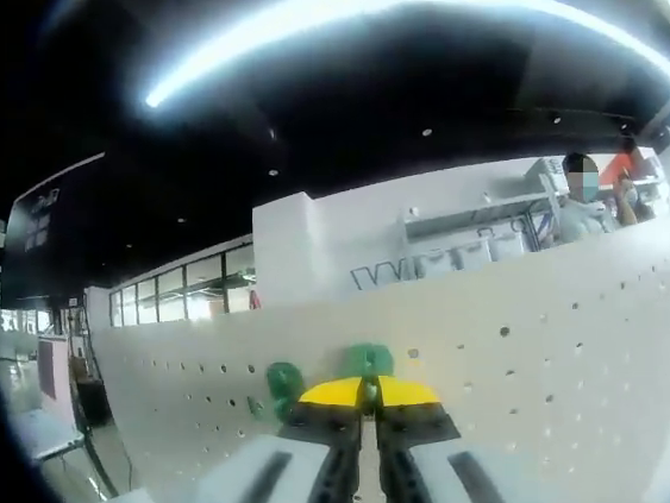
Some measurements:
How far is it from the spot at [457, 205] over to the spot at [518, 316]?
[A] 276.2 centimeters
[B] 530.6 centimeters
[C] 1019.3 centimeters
A
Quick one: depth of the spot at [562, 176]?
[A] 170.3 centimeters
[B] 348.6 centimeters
A
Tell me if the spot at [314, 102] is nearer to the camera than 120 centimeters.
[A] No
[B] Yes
A
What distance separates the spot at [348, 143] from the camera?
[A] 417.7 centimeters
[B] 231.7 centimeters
B
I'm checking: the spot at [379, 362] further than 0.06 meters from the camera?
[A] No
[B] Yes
B
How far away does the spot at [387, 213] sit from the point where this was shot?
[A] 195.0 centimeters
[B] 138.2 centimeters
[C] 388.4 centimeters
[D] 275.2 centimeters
D
